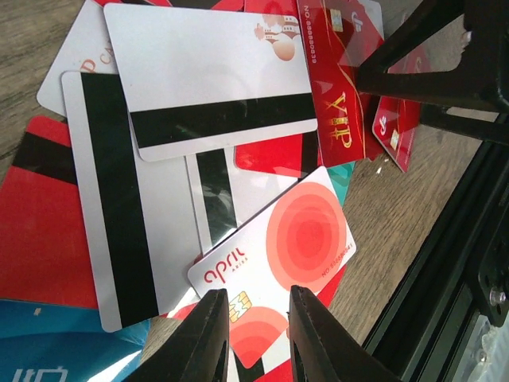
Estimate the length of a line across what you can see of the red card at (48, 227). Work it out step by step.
True size ≈ 5.7 cm
Edge pixels: (48, 118), (48, 302)
Size in pixels = 302 - 118 = 184 px
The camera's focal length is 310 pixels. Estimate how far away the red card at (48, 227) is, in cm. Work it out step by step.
Distance from the camera = focal length * true size / size in pixels = 310 * 5.7 / 184 = 9.6 cm
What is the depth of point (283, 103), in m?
0.143
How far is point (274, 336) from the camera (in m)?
0.142
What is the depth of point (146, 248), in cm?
11.0
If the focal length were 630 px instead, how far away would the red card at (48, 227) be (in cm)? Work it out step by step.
Distance from the camera = focal length * true size / size in pixels = 630 * 5.7 / 184 = 19.5 cm
